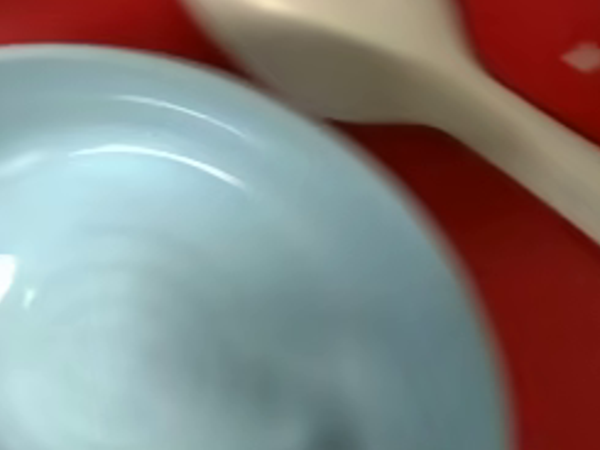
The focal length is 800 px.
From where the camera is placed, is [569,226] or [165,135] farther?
[569,226]

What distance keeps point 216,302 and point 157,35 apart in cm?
4.9

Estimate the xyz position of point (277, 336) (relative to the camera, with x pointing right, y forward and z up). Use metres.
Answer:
(-0.004, 0.143, -0.020)

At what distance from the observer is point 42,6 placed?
138mm

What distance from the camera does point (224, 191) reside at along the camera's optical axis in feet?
0.45

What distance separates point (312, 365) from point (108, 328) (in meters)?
0.04

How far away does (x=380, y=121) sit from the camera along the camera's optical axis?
0.466 feet

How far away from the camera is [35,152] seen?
13.2 cm

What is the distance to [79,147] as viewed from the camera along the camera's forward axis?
13.3cm

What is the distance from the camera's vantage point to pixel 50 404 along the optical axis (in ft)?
0.47

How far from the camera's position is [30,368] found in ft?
0.47

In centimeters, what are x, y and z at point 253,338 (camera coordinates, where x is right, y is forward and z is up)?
(-0.9, 14.3, -2.1)

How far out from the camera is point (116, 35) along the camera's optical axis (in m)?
0.14

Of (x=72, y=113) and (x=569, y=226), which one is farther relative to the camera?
(x=569, y=226)

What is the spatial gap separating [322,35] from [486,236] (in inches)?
2.02

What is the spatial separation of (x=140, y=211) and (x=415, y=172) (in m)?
0.05

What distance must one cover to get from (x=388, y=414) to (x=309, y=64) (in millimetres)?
62

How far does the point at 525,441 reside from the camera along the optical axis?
0.544 ft

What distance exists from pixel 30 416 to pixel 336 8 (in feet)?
0.30

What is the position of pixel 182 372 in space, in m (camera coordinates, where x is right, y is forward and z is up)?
(-0.022, 0.145, -0.027)
